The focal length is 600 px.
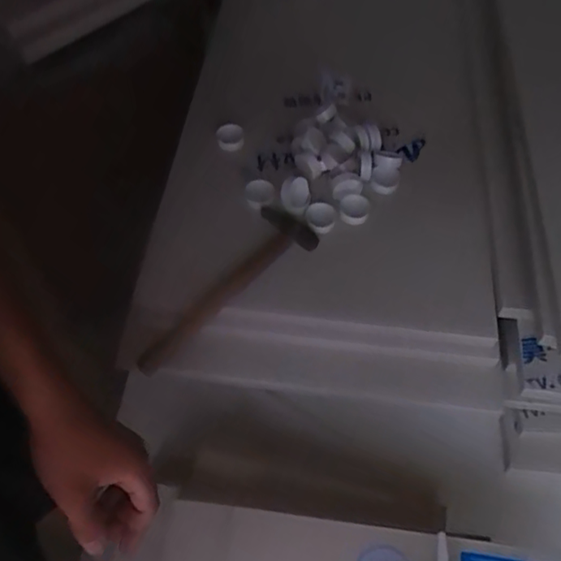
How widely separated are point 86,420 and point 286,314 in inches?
9.81

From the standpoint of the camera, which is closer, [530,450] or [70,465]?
[70,465]

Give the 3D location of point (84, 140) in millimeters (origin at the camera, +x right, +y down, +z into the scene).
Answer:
(-263, -188, 809)

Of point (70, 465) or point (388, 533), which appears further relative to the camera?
point (388, 533)

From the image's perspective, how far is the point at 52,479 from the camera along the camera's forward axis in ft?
1.452

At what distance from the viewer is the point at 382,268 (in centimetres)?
80.0

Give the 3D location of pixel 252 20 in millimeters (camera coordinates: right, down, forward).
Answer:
(-43, -390, 901)

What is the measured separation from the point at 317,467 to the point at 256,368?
13.1 centimetres

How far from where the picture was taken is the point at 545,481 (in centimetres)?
70.4

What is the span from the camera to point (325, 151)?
689 millimetres

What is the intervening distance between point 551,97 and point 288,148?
15.64 inches

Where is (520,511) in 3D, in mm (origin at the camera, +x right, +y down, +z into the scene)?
(277, 267, 696)

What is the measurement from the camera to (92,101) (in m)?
0.799

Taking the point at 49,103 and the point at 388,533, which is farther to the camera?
the point at 49,103

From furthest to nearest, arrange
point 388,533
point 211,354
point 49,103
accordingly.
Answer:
point 49,103, point 211,354, point 388,533

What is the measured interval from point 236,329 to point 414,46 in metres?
0.403

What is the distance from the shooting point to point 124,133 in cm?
76.3

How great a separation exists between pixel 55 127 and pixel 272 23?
0.342m

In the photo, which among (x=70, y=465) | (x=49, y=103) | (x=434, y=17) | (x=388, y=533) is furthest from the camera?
(x=49, y=103)

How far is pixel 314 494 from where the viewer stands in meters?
0.657

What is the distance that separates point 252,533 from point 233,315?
217 mm

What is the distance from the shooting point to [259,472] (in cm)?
67.0

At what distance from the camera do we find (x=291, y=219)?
67.2cm
